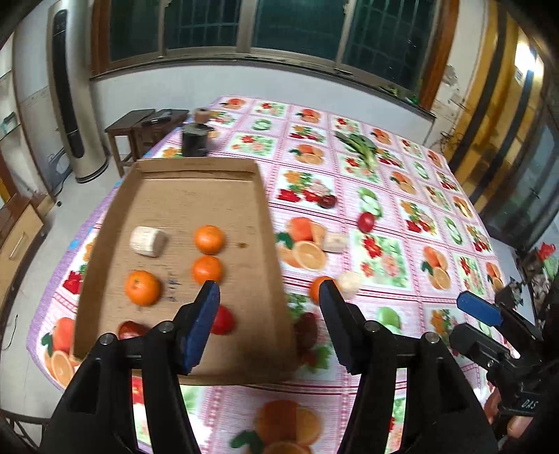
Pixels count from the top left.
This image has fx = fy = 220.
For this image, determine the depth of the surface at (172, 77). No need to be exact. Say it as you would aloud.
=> Forty-five inches
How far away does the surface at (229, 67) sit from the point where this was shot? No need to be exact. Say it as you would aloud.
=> Forty-three inches
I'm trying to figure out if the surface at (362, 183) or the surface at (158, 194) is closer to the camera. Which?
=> The surface at (158, 194)
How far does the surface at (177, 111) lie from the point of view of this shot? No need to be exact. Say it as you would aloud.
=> Fifty-one inches
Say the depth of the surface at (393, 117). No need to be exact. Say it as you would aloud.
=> Forty-five inches
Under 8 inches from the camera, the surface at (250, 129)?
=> No
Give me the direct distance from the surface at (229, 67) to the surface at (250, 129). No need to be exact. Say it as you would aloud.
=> Thirty-nine inches
